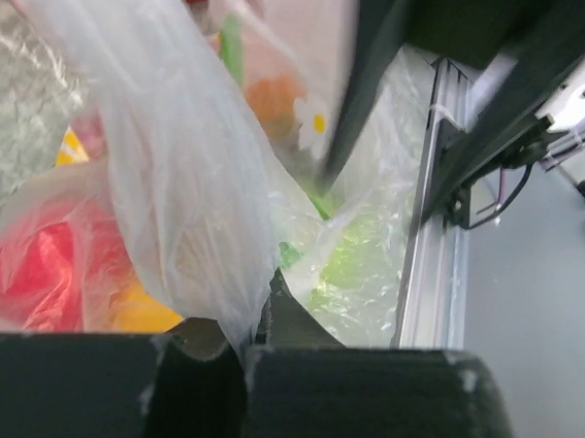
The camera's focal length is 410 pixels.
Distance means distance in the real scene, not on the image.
Pixel x=95, y=397 lies at a distance from pixel x=476, y=181 of about 681 mm.
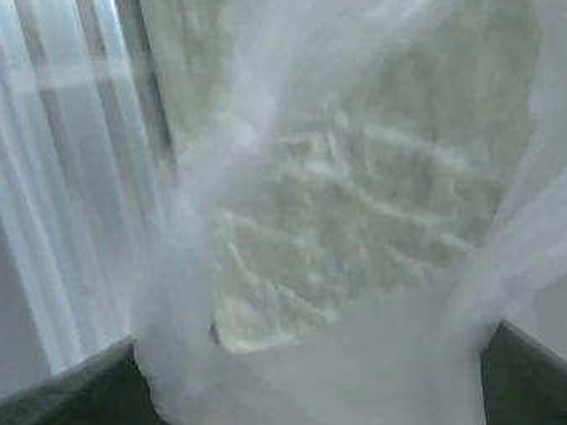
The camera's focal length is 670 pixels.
Pixel x=449, y=56 lies at a distance from pixel x=10, y=194 of about 210 mm.
